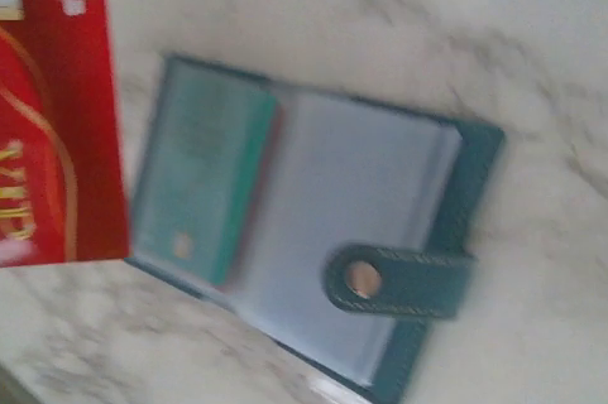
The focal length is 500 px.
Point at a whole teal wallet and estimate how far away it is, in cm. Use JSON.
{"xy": [311, 210], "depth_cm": 18.8}
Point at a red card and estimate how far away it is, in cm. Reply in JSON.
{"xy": [5, 29], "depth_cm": 13.0}
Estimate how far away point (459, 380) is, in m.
0.167
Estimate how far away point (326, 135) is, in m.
0.183
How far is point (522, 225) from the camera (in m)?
0.155
